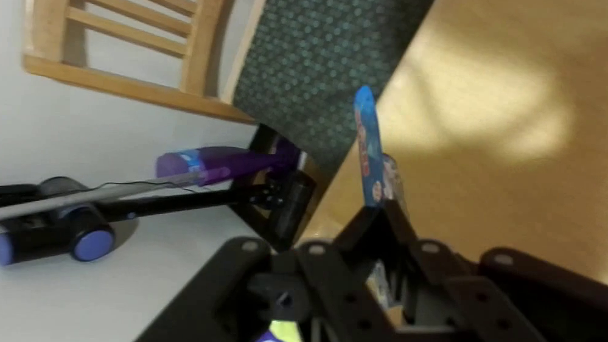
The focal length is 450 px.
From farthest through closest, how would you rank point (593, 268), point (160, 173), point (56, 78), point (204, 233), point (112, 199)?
point (204, 233)
point (160, 173)
point (112, 199)
point (56, 78)
point (593, 268)

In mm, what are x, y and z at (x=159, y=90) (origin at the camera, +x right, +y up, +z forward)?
(-339, 188, 1051)

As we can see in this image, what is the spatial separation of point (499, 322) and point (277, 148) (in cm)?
154.6

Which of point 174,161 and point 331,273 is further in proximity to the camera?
point 174,161

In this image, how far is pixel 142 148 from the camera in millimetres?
1227

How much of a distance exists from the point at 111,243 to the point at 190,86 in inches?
16.68

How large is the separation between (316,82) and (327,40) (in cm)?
8.6

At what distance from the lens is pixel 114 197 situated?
3.625 ft

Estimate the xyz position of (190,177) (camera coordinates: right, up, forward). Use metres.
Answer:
(-0.333, -0.019, 1.304)

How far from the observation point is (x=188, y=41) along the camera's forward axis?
1081mm

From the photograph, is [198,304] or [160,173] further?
[160,173]

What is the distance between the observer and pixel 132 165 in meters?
1.24

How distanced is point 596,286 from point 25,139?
1091mm

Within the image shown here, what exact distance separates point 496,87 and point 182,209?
1.11m

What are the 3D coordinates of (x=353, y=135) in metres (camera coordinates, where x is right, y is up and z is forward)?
(0.097, 0.070, 0.881)

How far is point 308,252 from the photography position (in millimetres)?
121

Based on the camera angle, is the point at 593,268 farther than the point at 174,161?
No

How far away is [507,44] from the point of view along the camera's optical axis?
443 millimetres

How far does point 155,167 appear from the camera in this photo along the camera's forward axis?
4.264 feet

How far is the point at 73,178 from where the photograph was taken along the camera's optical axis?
1.11 meters

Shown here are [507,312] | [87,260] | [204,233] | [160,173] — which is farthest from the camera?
[204,233]

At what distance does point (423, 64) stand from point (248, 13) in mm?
761

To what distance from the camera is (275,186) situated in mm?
1626
